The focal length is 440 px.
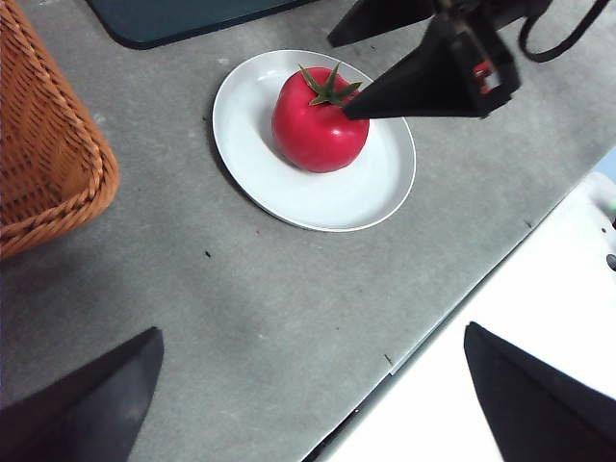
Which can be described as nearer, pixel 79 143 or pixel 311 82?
pixel 79 143

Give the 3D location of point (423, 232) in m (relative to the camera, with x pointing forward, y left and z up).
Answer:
(0.402, -0.099, -0.001)

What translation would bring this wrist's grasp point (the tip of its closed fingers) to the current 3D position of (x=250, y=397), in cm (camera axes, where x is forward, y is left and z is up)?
(17.4, 4.5, -8.3)

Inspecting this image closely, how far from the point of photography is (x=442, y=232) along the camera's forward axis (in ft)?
1.344

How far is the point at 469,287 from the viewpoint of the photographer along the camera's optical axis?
0.395m

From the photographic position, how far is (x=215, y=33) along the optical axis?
0.413 m

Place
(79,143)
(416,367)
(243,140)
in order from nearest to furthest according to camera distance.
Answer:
(79,143)
(416,367)
(243,140)

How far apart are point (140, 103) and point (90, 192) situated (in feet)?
0.441

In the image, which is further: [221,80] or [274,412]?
[221,80]

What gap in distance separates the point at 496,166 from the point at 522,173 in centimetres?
3.4

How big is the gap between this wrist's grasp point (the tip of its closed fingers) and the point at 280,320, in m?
0.207

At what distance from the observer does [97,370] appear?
0.095m

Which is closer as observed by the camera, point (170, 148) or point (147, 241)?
point (147, 241)

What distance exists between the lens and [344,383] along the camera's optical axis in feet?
1.056

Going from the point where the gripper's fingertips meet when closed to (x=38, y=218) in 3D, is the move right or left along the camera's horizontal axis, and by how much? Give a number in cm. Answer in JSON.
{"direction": "left", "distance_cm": 15.0}

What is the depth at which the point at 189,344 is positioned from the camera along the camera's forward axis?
29.7 centimetres

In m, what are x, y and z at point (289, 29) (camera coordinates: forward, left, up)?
(0.448, 0.026, 0.207)

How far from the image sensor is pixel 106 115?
0.343 meters

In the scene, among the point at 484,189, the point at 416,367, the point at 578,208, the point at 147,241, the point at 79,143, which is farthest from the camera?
the point at 578,208

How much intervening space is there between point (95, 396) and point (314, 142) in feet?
0.877

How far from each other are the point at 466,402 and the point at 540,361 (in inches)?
11.11

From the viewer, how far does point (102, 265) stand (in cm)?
29.8

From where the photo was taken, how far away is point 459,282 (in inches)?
15.45

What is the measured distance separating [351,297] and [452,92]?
17.3 cm

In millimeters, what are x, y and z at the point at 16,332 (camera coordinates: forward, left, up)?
(266, 181, -61)

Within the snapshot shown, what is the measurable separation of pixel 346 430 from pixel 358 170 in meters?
0.218

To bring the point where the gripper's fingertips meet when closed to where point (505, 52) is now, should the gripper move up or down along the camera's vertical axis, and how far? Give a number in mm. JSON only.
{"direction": "up", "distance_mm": 129}
